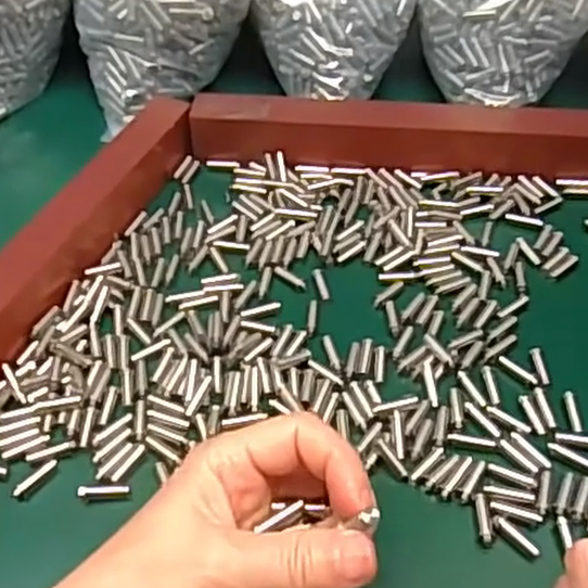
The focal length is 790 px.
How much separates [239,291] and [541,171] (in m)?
0.203

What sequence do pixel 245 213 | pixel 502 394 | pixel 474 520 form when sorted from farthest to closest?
pixel 245 213 → pixel 502 394 → pixel 474 520

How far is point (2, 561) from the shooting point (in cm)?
34.6

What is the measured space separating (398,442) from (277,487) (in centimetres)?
8.5

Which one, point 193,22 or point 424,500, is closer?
point 424,500

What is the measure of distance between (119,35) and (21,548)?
1.016ft

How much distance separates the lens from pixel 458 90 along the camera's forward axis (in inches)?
19.78

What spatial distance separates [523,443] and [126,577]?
7.39 inches

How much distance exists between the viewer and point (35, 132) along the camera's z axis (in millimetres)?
559

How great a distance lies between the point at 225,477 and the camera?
0.276 m

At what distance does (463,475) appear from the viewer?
1.150ft

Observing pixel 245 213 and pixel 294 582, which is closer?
pixel 294 582

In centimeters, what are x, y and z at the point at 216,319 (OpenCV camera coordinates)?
(-4.0, 1.2, 40.9)

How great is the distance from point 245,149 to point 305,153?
0.038m

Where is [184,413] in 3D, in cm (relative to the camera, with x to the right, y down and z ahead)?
(-5.0, 5.4, 37.1)

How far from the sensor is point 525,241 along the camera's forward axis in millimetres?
444

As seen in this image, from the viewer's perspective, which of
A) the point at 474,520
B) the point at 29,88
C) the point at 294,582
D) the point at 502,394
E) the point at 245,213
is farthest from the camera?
the point at 29,88

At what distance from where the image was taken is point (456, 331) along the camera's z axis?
0.404 m

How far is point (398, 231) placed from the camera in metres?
0.445

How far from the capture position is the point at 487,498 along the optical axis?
343 millimetres

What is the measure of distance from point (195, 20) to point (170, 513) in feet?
1.091

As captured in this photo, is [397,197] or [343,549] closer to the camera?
[343,549]

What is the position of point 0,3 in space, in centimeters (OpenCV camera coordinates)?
(-18.6, -18.4, 48.4)
